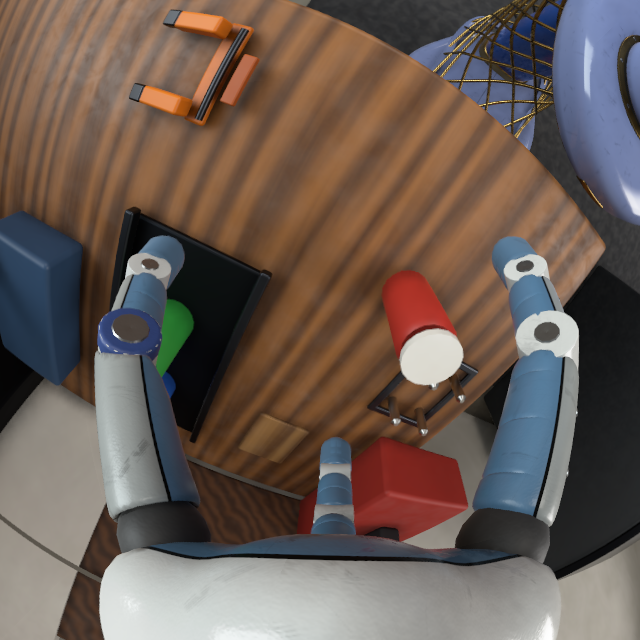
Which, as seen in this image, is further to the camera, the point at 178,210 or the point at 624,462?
the point at 624,462

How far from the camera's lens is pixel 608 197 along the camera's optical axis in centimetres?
24.1

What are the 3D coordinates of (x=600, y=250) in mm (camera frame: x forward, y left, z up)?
(327, -434, 108)

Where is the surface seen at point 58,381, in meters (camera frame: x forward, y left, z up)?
(0.425, 0.493, -0.116)

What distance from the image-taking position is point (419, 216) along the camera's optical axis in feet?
1.109

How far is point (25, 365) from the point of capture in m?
0.477

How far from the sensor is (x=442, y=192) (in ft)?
1.050

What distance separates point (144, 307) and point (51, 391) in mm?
786

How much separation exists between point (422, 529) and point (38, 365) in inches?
33.39

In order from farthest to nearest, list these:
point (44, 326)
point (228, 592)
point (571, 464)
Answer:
point (571, 464)
point (44, 326)
point (228, 592)

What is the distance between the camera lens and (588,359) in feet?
3.351

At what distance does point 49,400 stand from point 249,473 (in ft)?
1.743

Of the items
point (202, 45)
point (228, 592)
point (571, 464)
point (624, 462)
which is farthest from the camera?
point (571, 464)

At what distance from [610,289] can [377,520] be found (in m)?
1.475

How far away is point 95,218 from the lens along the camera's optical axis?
0.350m

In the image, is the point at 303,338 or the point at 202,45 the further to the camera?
the point at 303,338

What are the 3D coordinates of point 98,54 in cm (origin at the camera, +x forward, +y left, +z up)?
(22.1, 29.5, 35.4)

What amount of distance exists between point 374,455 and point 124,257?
0.525 metres

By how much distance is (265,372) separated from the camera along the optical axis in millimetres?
479

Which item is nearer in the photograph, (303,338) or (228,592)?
(228,592)

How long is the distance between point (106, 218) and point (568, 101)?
621mm

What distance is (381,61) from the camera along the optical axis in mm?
245

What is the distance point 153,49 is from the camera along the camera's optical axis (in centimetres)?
23.1
